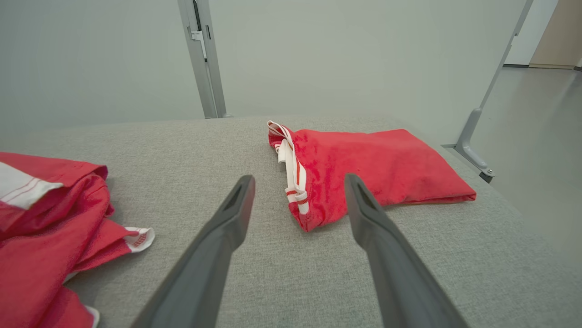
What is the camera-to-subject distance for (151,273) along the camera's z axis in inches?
7.02

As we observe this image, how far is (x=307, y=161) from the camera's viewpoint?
0.823 feet

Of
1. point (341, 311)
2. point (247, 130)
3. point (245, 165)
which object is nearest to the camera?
point (341, 311)

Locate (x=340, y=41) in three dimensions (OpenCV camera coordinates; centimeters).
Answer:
(15.5, -36.6, 67.3)

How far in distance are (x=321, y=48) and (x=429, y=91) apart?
0.430 m

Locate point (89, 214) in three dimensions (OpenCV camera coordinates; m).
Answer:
(-0.168, 0.043, 0.182)

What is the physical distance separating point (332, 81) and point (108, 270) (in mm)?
727

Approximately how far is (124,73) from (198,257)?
0.804 metres

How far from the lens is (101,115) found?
722mm

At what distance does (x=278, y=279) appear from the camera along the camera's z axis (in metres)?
0.177

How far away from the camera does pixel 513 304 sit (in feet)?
0.530

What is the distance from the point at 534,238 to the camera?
21.0 cm

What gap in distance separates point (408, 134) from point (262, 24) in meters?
0.524

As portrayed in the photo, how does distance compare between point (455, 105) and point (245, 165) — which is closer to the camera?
point (245, 165)

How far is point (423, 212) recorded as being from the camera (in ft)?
0.768

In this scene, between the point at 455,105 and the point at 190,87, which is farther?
the point at 455,105

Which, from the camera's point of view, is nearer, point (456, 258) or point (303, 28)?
point (456, 258)

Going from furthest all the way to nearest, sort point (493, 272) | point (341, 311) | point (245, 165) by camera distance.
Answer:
point (245, 165), point (493, 272), point (341, 311)

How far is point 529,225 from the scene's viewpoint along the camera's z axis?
22.3cm

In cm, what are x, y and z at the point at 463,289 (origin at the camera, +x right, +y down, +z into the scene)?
(13.8, 10.1, 17.1)

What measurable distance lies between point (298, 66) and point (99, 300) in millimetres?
699

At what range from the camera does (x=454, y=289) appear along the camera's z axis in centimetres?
17.2
